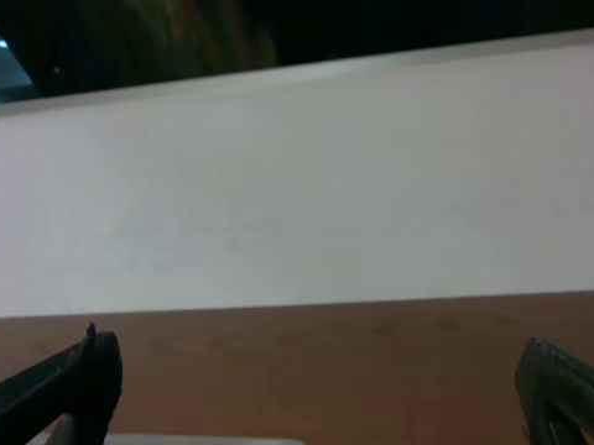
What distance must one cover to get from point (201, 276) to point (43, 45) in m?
0.512

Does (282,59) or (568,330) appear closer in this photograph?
(568,330)

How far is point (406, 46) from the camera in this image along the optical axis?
607mm

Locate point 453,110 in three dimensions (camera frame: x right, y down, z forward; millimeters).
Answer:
(217, -155, 543)

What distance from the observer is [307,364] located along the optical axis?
509mm

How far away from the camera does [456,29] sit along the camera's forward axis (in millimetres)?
585

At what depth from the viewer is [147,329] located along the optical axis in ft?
2.143

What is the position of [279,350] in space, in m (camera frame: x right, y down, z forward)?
(-0.023, 0.173, 0.545)

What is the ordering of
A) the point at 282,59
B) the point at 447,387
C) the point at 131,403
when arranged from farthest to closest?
1. the point at 282,59
2. the point at 131,403
3. the point at 447,387

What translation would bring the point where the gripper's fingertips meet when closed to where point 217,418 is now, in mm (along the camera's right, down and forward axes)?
(-90, 177, 342)

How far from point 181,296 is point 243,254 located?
0.450 feet

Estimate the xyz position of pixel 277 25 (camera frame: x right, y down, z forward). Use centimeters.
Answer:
(-3.0, -32.0, 64.9)

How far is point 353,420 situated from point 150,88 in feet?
1.779

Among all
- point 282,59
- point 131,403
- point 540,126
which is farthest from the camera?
point 282,59

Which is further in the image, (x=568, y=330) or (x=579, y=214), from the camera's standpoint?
(x=579, y=214)

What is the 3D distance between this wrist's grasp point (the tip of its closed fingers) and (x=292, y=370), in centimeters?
43.1

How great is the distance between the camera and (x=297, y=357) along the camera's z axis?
1.717ft

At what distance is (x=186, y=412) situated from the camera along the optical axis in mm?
452

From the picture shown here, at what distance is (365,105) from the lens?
1.834ft

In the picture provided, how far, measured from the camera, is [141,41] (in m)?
0.702

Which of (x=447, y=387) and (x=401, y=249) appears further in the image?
(x=401, y=249)

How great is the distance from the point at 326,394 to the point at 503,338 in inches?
9.50

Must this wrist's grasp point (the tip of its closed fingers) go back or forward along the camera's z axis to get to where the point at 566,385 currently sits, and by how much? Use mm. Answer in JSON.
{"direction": "back", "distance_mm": 21}

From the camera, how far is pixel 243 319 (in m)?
0.643

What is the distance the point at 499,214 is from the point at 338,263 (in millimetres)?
248

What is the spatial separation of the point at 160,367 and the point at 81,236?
0.282m

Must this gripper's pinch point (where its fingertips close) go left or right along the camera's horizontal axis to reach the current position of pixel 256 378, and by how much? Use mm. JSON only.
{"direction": "left", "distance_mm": 53}
